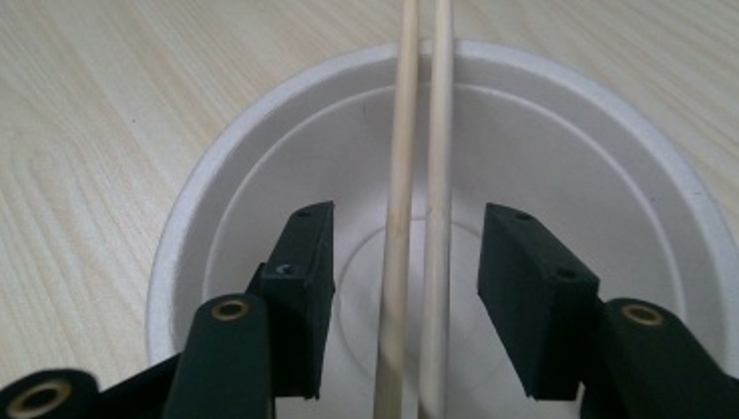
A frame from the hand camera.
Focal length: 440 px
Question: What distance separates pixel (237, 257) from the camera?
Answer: About 11.7 cm

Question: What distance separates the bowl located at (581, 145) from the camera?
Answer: About 11.8 cm

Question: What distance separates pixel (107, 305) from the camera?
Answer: About 14.6 cm

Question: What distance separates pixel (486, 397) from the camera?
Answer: About 12.8 cm

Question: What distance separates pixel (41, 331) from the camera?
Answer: About 14.4 cm

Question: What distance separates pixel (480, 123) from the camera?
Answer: About 13.0 cm

